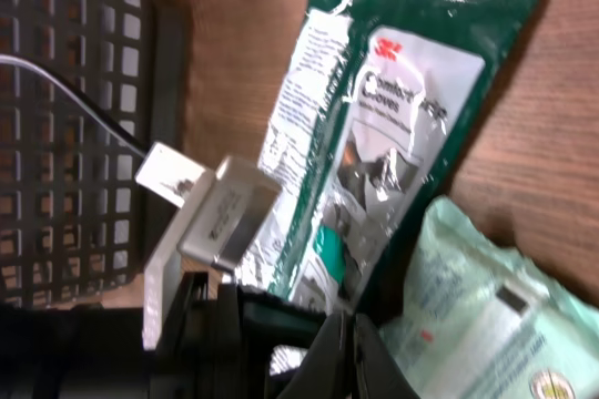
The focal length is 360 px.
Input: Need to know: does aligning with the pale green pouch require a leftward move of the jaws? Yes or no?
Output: no
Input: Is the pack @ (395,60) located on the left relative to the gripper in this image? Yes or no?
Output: no
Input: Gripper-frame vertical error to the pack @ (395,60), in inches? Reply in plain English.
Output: It's 2.4in up.
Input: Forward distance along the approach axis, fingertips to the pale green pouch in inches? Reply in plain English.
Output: That'd be 1.0in.
